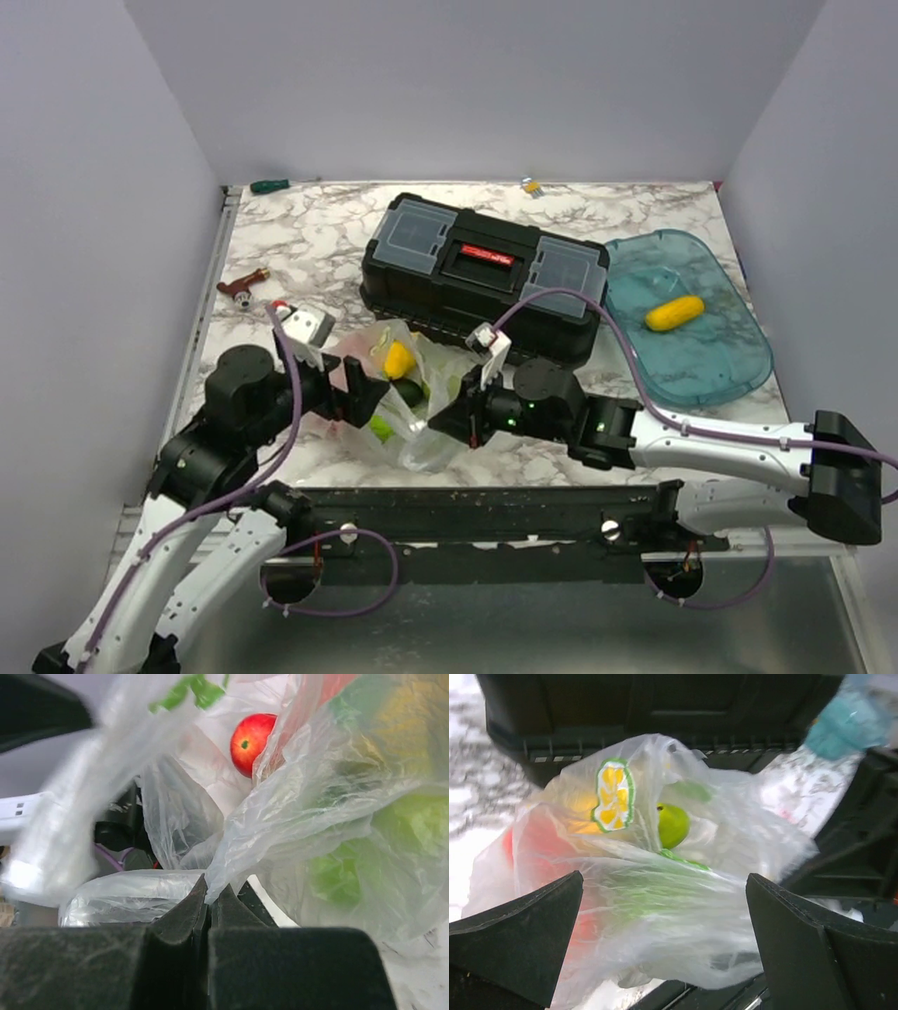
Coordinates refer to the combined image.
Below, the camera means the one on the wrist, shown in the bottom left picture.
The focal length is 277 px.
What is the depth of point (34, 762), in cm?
54.4
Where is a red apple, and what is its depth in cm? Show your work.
Position in the image: (250, 740)
Endpoints: (236, 768), (261, 713)
Size in pixels = sqrt((261 - 236)**2 + (768 - 713)**2) = 60 px
Actual size ~ 6.7 cm
Depth = focal length * actual size / size in pixels = 277 * 6.7 / 60 = 30.9 cm
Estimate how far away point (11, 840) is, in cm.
35.5
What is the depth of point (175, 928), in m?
0.078
